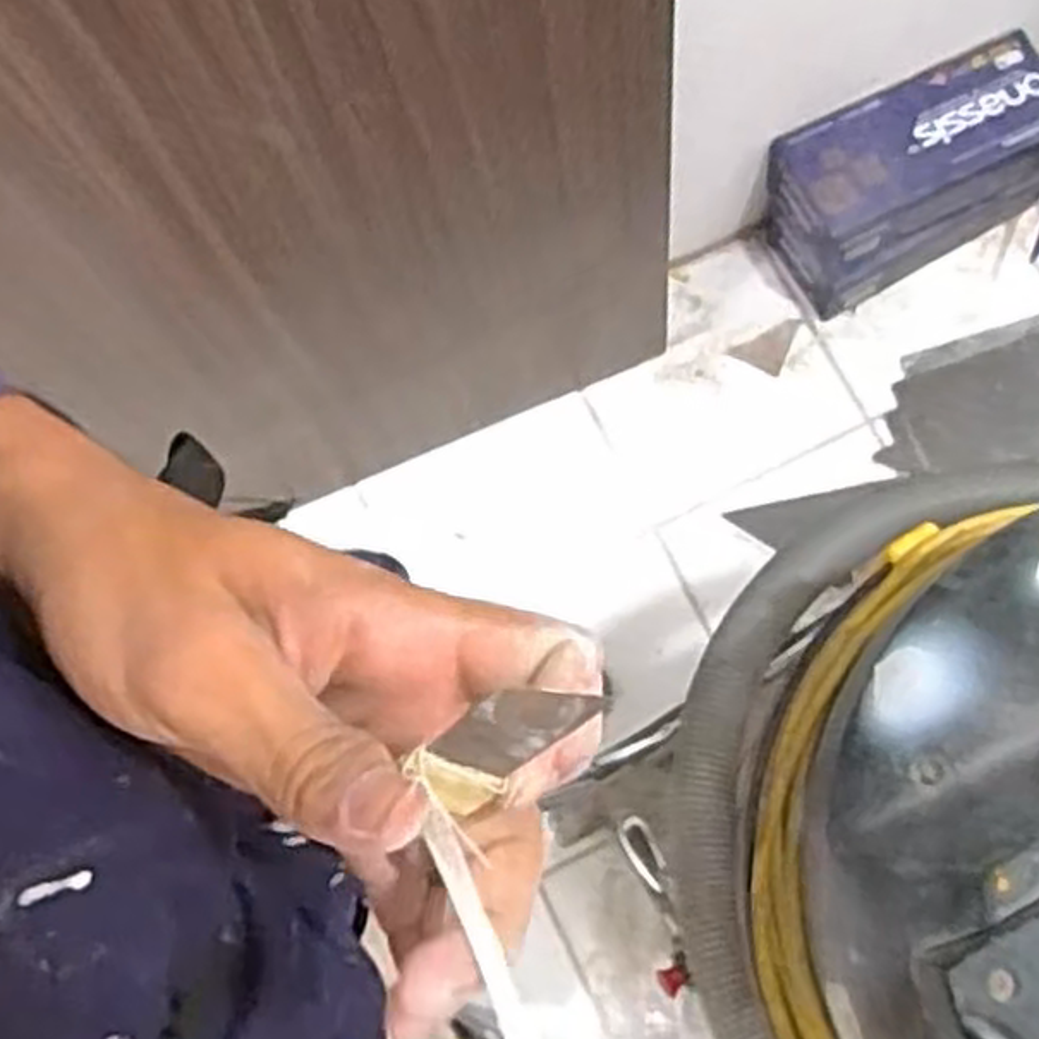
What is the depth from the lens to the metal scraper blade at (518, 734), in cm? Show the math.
Edge pixels: (426, 749), (608, 702)
True size parallel to the image plane ≈ 3.4 cm
Size in pixels = sqrt((608 - 426)^2 + (749 - 702)^2) = 188 px
Focal length ≈ 1200 px
Distance from the camera = focal length * true size / size in pixels = 1200 * 3.4 / 188 = 21.7 cm
